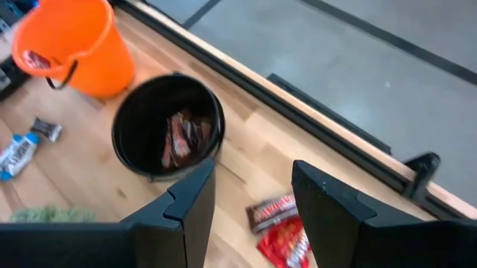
The black bucket located at column 171, row 93 is the destination. Which way should the red wrapper located at column 284, row 245 be pushed: left or right?
a: left
b: right
Answer: a
In the image, is the black bucket located at column 171, row 93 down or up with respect to the red wrapper located at column 284, row 245?
a: down
b: up
Answer: b
